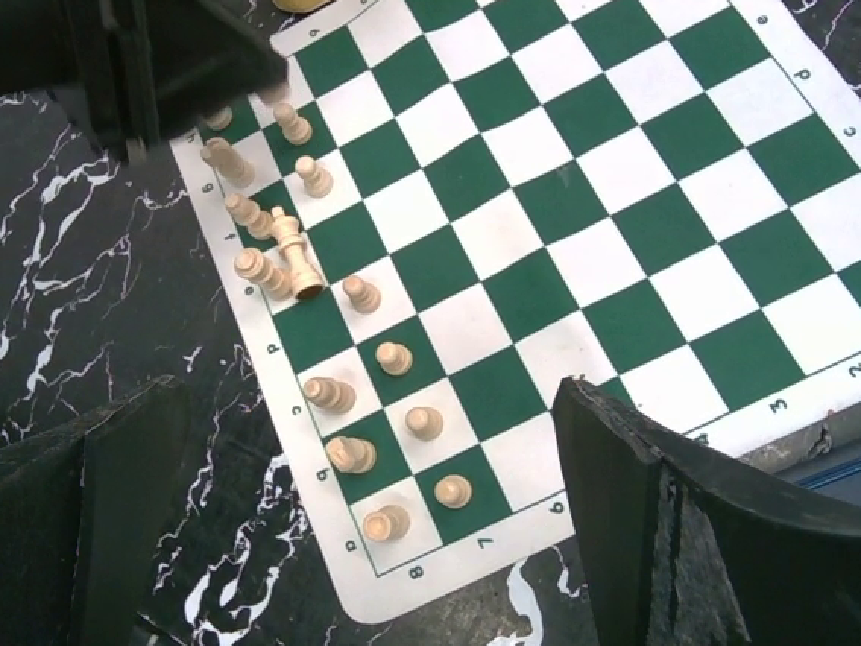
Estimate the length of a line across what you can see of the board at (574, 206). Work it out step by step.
True span: about 33.4 cm
Endpoints: (251, 357), (843, 82)
Apparent span = sqrt((843 - 251)^2 + (357 - 82)^2) = 653 px
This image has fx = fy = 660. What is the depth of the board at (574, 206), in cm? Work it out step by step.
Distance = focal length * true span / apparent span = 660 * 33.4 / 653 = 33.8 cm
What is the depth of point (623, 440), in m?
0.104
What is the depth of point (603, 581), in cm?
11.5
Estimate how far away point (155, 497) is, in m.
0.130
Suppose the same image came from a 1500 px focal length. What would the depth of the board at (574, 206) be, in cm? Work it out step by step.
Distance = focal length * true span / apparent span = 1500 * 33.4 / 653 = 76.7 cm
